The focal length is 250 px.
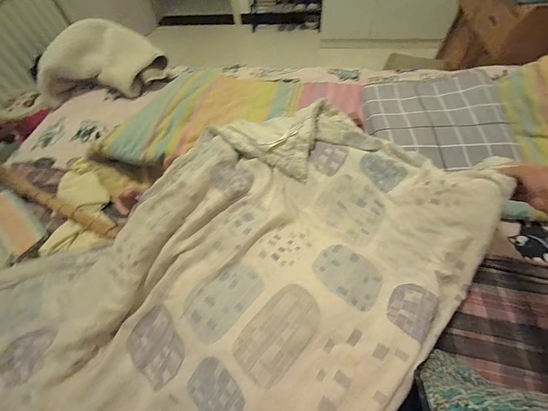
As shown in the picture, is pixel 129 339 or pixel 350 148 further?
pixel 350 148

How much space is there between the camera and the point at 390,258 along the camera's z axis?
22.07 inches

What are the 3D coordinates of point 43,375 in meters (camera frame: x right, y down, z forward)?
(-0.459, 0.338, 0.500)

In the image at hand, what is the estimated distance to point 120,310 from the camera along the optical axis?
0.54 metres

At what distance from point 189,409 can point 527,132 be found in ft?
3.54

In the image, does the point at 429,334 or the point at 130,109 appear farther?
the point at 130,109

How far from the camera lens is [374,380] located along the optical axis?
37.3 centimetres

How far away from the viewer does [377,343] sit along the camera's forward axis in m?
0.41

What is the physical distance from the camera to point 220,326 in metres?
0.47

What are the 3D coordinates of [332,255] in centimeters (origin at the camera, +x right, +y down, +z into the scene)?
(12.8, 10.8, 54.5)

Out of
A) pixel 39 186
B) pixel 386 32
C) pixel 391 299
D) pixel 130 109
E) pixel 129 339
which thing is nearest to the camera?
pixel 391 299

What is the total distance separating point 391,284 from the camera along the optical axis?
1.680ft

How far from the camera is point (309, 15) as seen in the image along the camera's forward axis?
87.93 inches

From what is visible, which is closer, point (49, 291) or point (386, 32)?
point (49, 291)

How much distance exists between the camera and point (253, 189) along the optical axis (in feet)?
2.15

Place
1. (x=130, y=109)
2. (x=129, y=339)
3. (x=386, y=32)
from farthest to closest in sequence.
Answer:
1. (x=386, y=32)
2. (x=130, y=109)
3. (x=129, y=339)

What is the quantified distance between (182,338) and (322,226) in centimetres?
38.0

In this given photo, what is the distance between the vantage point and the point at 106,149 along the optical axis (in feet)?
2.25

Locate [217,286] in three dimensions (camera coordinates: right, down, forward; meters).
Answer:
(-0.117, 0.167, 0.518)

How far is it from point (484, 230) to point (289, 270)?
39.4 centimetres

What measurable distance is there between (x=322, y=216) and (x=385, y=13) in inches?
87.96

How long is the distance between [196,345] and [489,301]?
2.043 ft

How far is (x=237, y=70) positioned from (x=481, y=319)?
1.25m
